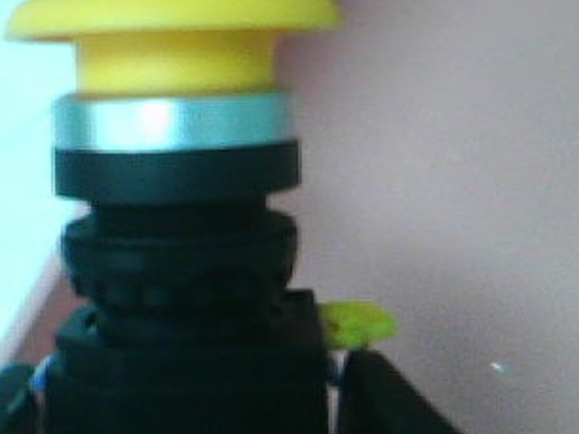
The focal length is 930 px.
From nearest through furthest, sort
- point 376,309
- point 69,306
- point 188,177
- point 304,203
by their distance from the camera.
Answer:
point 188,177 → point 376,309 → point 69,306 → point 304,203

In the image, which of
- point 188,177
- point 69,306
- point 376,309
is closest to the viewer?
point 188,177

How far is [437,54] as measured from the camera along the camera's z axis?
11.27 inches

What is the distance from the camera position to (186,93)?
0.092m

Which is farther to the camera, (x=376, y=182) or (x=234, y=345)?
(x=376, y=182)

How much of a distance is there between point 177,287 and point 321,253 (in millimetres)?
187

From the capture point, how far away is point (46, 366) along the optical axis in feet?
0.337

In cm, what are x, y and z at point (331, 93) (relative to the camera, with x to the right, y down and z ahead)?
(1.3, -3.8, 28.3)

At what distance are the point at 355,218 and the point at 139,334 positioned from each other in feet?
0.618

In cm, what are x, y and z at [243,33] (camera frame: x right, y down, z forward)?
(-0.5, -1.9, 9.6)

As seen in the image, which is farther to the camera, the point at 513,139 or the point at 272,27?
the point at 513,139

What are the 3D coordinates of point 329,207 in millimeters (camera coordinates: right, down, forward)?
(12, -3, 281)

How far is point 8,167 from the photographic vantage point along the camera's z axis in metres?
0.281

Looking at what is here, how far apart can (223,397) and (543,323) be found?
0.204m

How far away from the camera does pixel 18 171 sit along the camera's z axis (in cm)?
28.1

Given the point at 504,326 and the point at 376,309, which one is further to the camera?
the point at 504,326

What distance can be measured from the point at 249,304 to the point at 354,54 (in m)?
0.196

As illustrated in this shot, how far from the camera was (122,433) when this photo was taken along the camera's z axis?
0.307 ft

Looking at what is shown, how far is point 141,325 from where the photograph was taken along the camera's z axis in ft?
0.317

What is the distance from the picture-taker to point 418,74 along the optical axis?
0.286 meters

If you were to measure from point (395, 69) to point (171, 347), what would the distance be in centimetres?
20.3

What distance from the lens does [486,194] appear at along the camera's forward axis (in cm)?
28.4
